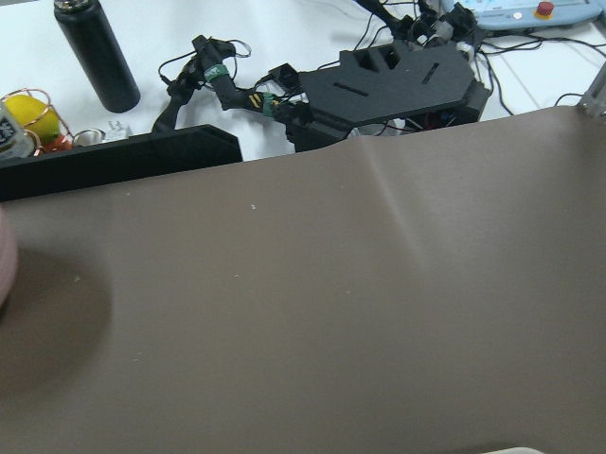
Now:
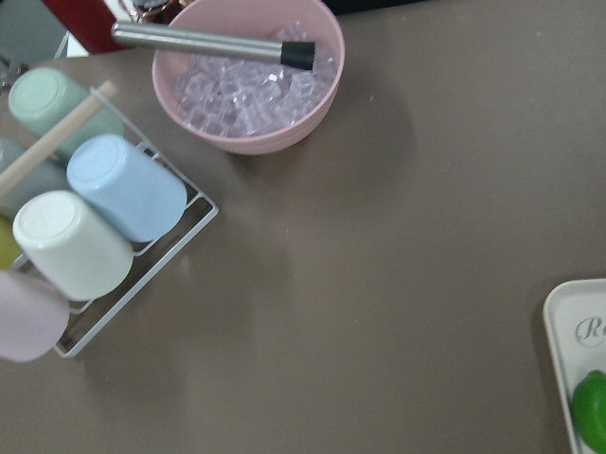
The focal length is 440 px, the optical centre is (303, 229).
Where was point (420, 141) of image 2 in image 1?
[116, 323]
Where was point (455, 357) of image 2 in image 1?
out of view
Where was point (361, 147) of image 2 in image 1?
[52, 332]
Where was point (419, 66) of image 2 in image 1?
[133, 242]
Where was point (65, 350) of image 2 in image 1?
out of view
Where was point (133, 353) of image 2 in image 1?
out of view
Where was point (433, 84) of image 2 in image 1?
[142, 260]
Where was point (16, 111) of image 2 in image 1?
out of view
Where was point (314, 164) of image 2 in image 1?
out of view
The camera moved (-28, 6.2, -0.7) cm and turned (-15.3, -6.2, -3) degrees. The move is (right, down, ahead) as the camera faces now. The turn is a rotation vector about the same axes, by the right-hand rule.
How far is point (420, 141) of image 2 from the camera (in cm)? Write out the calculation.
Match in image 1: (116, 323)
Lens distortion: small
With the camera's turn undone = (116, 323) rotated by (15.3, 6.2, 3) degrees = (171, 195)
Shift in x = 171 - 420 = -249 px
Pixels from centre = 171 - 303 = -132 px
Depth = (focal length * move right - pixels from centre * move ahead) / shift = (440 * (-28) - (-132) * (-0.7)) / (-249) = (-12320 - 92.4) / (-249) = -12412.4 / (-249) = 49.8 cm
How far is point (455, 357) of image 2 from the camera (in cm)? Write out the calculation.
Match in image 1: out of view, so can't triangulate
Estimated depth ≈ 42.7 cm
